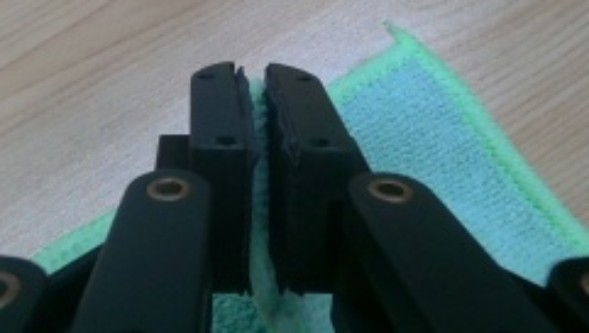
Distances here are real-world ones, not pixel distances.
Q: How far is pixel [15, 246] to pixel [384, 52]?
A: Roughly 12.1 centimetres in a straight line.
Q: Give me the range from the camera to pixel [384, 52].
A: It's about 16.8 centimetres away.
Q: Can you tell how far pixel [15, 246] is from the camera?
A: 13.5 centimetres, roughly.
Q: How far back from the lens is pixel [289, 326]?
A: About 11.0 centimetres.
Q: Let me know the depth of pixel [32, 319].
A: I'd say 5.6 centimetres.
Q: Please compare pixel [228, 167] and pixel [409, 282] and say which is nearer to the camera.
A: Closer: pixel [409, 282]
